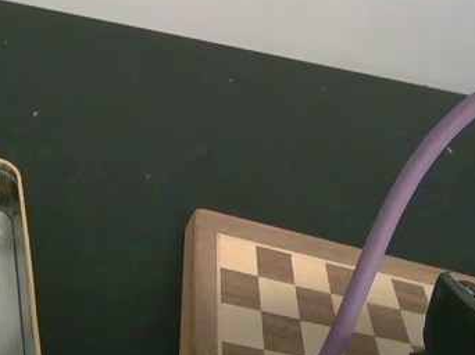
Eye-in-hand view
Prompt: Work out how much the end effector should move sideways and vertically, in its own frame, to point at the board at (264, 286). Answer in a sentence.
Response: Move the gripper 6.2 cm right and 21.7 cm down.

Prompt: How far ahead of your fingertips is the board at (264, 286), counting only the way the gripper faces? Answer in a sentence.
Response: I'd say 24.3 cm.

